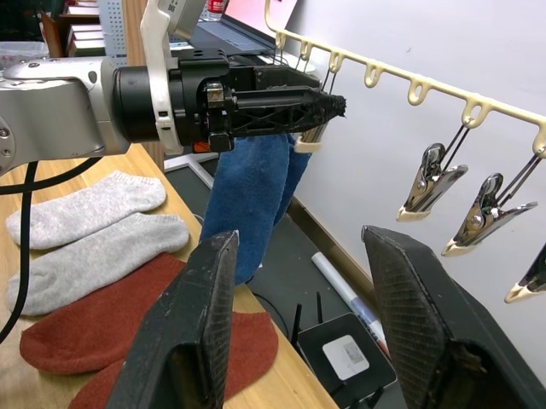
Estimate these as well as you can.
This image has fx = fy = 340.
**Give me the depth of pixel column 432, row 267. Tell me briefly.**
About 7.3 cm.

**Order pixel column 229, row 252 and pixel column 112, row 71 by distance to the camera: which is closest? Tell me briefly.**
The closer one is pixel column 229, row 252.

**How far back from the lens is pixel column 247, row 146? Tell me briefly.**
Estimated at 29.3 cm.

